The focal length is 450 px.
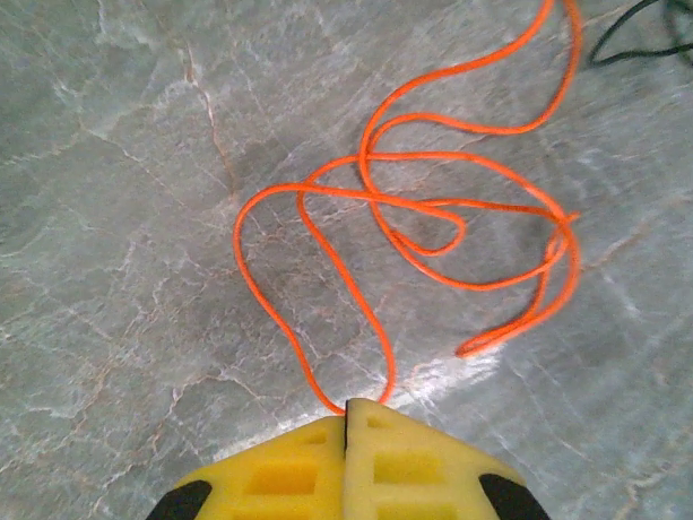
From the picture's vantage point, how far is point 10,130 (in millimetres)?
115

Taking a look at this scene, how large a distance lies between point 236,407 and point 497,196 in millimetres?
104

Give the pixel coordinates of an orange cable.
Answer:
(366, 190)

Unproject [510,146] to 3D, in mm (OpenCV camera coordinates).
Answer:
(50, -35, 136)

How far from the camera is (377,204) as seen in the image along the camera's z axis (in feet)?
0.434

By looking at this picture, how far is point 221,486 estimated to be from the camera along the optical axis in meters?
0.063

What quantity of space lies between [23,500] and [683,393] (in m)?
0.223

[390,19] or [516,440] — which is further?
[516,440]

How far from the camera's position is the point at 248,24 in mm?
119

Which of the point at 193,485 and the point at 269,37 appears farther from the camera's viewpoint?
the point at 269,37

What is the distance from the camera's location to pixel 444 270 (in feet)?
0.458

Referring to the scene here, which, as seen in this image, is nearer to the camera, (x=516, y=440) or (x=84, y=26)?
(x=84, y=26)

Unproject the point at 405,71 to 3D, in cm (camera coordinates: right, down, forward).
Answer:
(1.7, -5.4, 12.7)

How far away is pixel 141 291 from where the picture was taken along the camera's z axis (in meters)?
0.127

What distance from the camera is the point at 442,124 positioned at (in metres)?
0.131

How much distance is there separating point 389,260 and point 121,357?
0.278 ft

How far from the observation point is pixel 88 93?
116mm

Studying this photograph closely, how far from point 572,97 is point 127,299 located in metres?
0.146
